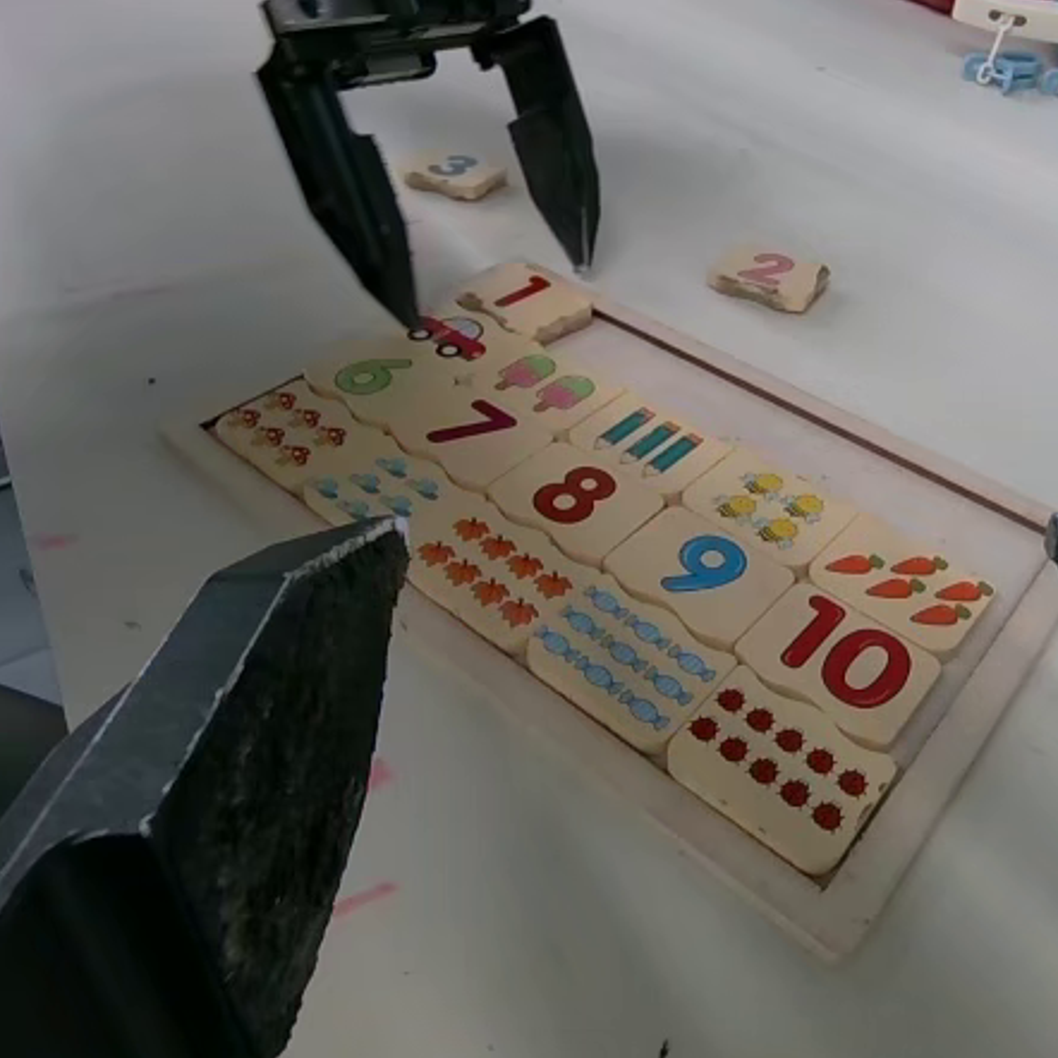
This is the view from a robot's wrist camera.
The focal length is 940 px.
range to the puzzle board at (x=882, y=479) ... 23.7cm.
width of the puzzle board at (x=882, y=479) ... 15.8cm.
